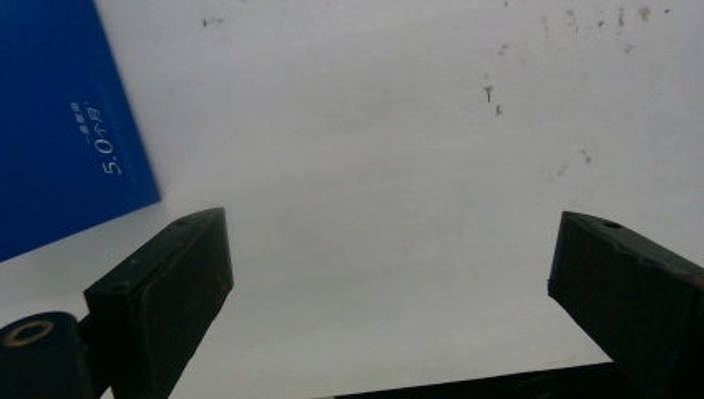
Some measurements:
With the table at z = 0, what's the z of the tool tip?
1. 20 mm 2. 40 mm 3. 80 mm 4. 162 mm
3
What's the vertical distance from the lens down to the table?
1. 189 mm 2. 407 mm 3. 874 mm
1
